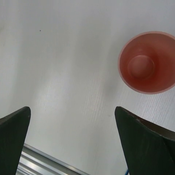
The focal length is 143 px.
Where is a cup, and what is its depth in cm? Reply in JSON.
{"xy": [152, 62], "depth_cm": 30.5}
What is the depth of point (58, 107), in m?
0.39
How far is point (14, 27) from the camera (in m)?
0.41
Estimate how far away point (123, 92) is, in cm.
32.9
